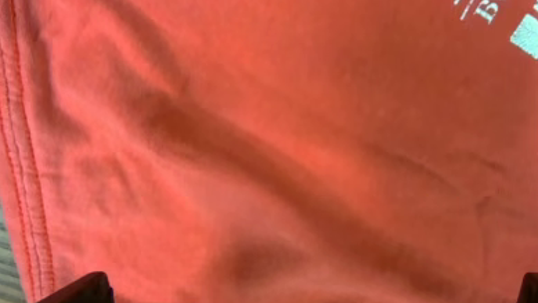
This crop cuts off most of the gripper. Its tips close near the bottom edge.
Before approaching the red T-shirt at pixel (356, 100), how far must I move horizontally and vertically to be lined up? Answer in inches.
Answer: right 0.5 and up 0.6
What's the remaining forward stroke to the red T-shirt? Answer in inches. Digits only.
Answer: 2.9
